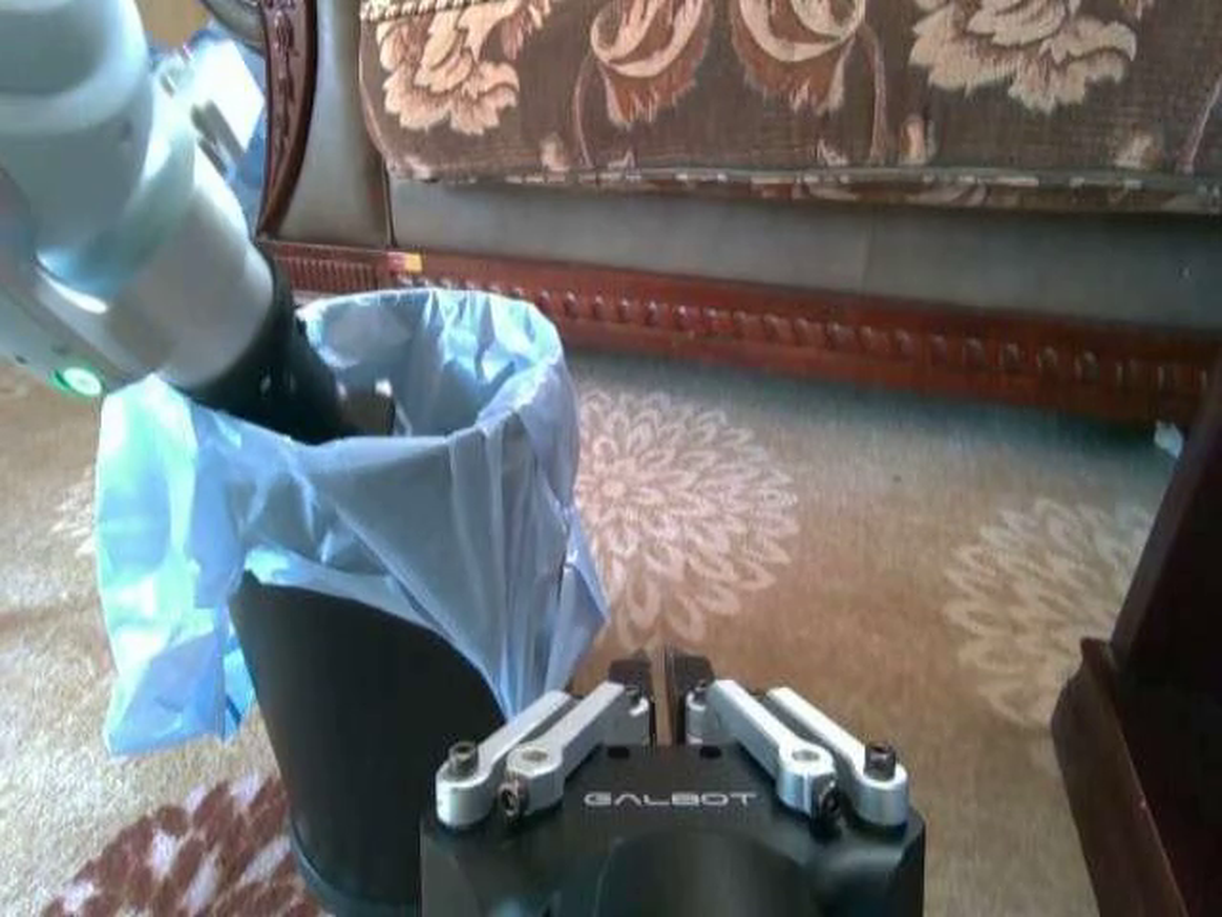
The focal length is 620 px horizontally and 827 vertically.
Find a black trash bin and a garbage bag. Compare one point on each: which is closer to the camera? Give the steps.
Black trash bin: pixel (367, 698), depth ≈ 34.8 cm
Garbage bag: pixel (443, 524), depth ≈ 31.2 cm
Depths: 31.2 < 34.8
Closer: garbage bag
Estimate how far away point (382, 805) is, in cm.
37.7
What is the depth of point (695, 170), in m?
0.691
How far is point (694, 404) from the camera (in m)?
0.940
